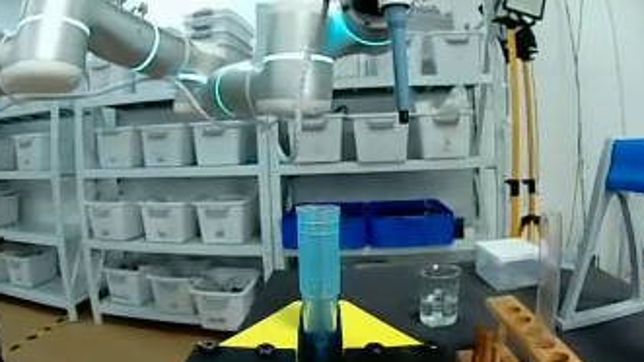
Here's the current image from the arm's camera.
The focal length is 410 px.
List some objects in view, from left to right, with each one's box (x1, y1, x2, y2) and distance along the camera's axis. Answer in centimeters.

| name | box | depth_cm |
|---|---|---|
| white box | [6, 247, 58, 288] | 225.2 |
| white box | [86, 200, 142, 241] | 210.6 |
| white box | [95, 127, 142, 169] | 216.6 |
| white box | [138, 125, 195, 167] | 214.4 |
| white box | [138, 200, 197, 243] | 211.3 |
| white box | [191, 121, 255, 165] | 209.8 |
| white plastic bin | [191, 269, 261, 331] | 191.7 |
| white box | [193, 197, 259, 245] | 210.3 |
| blue plastic bin | [282, 202, 368, 249] | 243.0 |
| white box | [288, 113, 344, 163] | 198.5 |
| white box | [350, 113, 409, 163] | 192.9 |
| blue plastic bin | [368, 199, 455, 247] | 193.3 |
| white box | [414, 109, 473, 160] | 193.1 |
| white box | [475, 237, 541, 292] | 66.6 |

